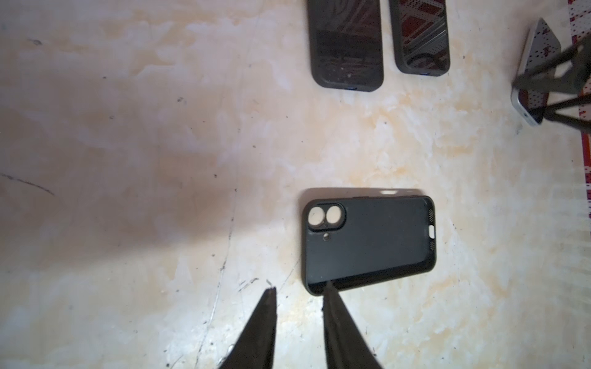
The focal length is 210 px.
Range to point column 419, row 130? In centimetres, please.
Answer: Looks like 22.8 cm.
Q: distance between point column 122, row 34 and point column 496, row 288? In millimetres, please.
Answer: About 446 mm, straight-line.
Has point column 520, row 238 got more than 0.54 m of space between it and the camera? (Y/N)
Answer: N
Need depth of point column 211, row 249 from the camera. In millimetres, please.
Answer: The camera is 149 mm from point column 211, row 249.
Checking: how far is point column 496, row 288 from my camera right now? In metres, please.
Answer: Depth: 0.265 m.
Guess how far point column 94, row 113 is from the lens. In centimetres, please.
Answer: I'd estimate 12.8 cm.
